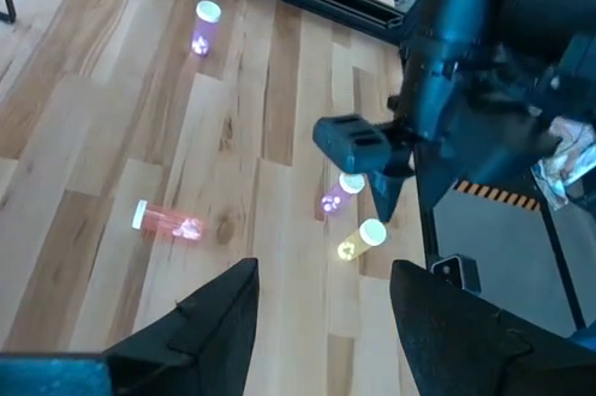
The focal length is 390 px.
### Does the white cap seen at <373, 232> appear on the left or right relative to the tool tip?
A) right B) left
A

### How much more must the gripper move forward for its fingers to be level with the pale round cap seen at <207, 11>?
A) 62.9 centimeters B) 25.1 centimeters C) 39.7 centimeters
C

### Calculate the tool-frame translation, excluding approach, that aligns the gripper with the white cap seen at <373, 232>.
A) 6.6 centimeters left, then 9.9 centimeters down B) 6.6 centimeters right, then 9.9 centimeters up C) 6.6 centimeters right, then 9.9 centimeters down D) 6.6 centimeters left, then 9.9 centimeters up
C

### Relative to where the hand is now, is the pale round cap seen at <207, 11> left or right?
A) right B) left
B

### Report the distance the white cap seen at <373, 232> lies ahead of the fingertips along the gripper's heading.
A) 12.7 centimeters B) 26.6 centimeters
B

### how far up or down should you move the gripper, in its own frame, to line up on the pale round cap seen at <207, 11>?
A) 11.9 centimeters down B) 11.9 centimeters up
B

